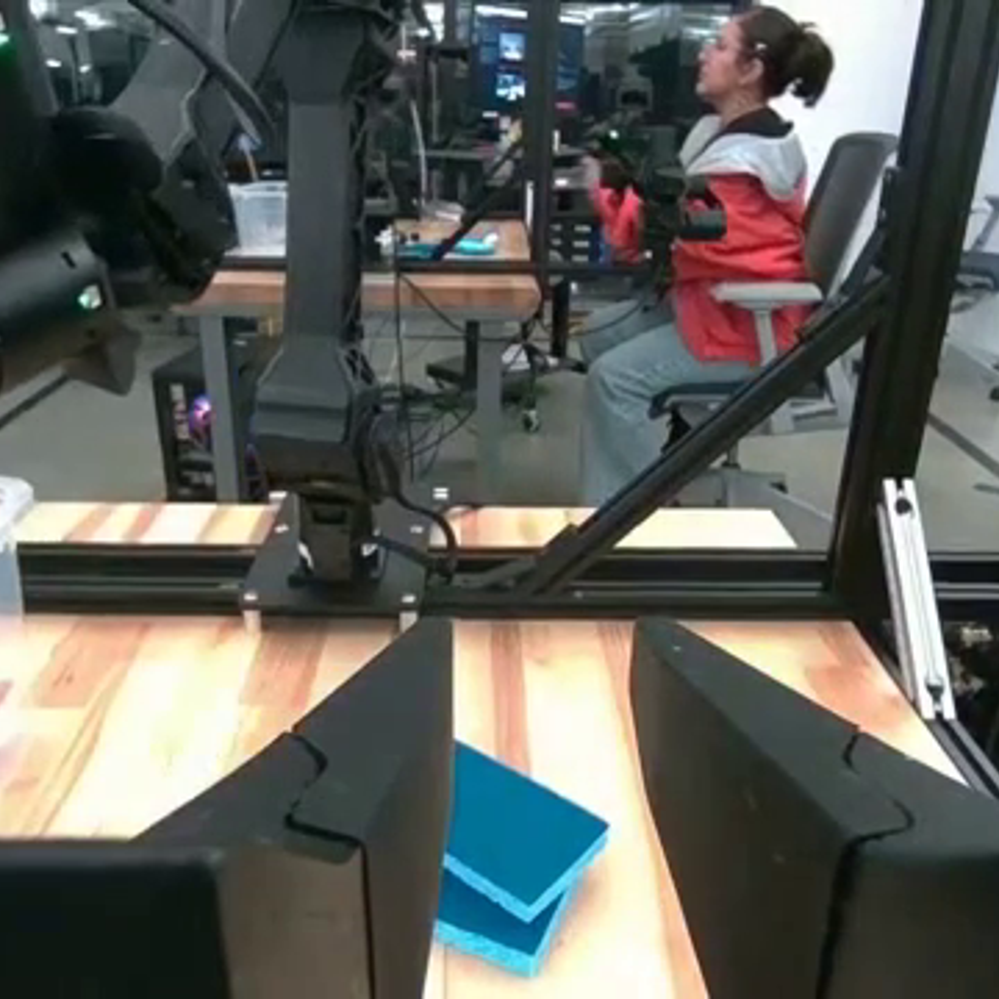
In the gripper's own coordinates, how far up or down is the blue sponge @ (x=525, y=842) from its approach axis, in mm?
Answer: It's 222mm down in the gripper's frame.
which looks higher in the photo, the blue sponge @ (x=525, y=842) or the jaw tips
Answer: In the photo, the jaw tips appear higher than the blue sponge @ (x=525, y=842).
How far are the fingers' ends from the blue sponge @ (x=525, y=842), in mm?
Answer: 320mm from the fingertips.
